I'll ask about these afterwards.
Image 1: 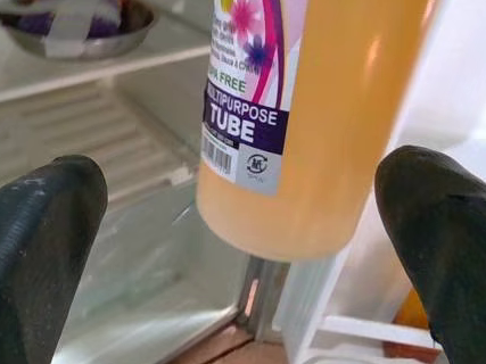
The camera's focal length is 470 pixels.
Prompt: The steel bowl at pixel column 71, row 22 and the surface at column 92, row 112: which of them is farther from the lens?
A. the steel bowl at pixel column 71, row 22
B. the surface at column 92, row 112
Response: B

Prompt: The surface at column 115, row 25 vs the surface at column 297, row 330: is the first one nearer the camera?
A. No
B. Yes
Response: B

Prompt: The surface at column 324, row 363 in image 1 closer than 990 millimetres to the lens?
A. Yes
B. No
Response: A

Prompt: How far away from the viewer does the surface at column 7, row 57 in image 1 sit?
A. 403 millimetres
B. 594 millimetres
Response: A

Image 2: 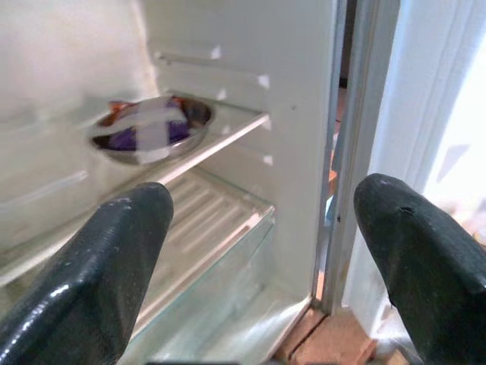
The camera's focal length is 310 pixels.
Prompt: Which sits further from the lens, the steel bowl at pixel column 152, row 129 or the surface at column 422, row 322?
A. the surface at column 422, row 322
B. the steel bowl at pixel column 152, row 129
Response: B

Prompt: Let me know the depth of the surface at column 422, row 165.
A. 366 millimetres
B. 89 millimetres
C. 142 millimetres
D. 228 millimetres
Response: A

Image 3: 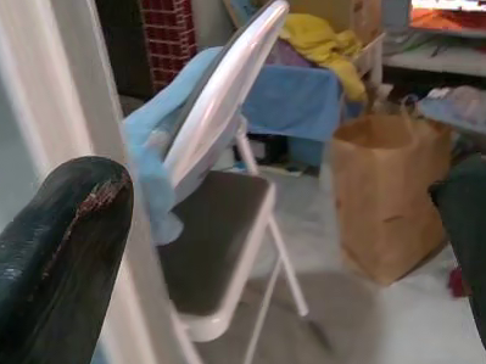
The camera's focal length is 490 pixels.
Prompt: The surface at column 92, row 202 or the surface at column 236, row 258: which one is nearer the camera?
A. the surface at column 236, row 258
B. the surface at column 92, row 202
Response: B

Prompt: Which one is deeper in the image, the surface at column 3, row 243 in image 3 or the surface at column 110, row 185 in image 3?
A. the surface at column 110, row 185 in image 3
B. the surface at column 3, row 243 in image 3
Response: A

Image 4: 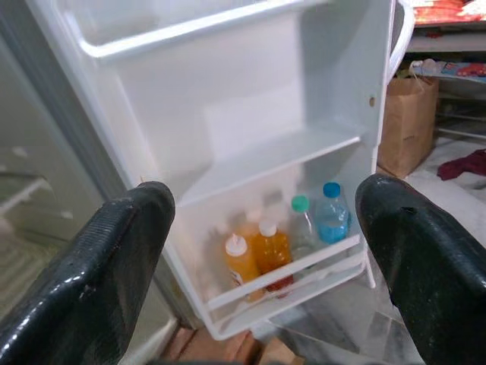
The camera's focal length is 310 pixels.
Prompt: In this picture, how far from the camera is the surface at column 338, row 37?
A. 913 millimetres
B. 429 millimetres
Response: B

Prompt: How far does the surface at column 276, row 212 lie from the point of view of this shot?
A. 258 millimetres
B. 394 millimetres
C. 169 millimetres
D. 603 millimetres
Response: D

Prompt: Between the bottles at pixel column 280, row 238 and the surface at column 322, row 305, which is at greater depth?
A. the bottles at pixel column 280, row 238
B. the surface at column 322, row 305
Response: B

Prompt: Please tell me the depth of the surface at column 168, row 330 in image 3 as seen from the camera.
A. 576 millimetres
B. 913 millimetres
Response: A

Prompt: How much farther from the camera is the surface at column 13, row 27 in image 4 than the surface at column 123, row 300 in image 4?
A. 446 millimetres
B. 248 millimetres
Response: B

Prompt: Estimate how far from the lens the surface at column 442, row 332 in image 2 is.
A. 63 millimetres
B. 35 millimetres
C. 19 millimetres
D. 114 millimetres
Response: A

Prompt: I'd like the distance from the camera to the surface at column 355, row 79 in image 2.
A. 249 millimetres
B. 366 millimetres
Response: B

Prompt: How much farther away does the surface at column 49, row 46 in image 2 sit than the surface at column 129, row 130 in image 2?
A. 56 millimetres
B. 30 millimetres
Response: A

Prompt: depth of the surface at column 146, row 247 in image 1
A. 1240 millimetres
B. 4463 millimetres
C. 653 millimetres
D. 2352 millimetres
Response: C

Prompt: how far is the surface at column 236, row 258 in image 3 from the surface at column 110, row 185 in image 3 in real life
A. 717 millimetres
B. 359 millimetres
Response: A

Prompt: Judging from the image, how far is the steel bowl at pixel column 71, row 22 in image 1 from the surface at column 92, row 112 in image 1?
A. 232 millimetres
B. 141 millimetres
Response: A

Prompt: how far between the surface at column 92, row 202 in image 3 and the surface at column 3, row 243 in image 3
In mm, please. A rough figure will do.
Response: 16 millimetres.

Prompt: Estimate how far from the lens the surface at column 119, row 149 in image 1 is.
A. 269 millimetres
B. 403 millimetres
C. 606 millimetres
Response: C

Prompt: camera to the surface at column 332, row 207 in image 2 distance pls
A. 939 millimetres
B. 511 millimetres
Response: B

